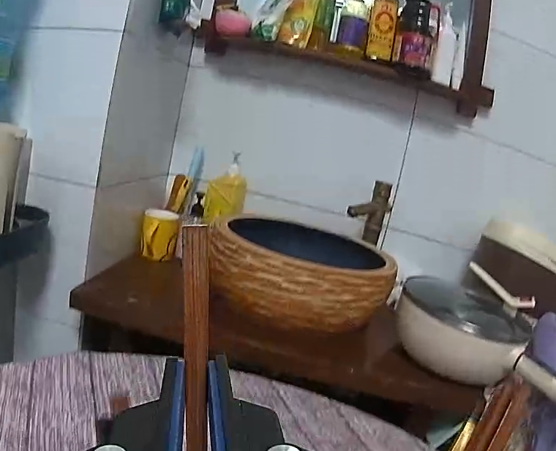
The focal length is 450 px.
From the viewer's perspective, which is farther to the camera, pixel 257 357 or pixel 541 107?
pixel 541 107

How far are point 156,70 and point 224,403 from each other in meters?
0.939

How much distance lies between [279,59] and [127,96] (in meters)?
0.447

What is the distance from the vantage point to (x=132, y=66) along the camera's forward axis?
80.4 centimetres

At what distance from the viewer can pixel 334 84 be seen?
109.7 centimetres

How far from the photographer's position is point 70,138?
0.766 meters

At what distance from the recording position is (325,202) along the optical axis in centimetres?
114.7

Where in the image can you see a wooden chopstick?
(195, 350)

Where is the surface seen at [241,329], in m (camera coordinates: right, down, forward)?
(-0.062, 0.181, 0.770)

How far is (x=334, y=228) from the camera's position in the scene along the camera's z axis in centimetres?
115.5

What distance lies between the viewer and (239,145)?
1142mm

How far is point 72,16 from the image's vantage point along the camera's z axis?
0.722 m

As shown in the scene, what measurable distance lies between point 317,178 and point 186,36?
48.8cm

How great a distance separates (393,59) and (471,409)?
2.502 feet

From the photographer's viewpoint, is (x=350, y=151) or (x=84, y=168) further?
(x=350, y=151)

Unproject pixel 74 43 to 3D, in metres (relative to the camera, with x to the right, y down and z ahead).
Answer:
(-0.367, -0.352, 0.732)

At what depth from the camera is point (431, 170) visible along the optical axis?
3.646 ft

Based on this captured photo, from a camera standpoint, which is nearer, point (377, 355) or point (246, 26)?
point (377, 355)
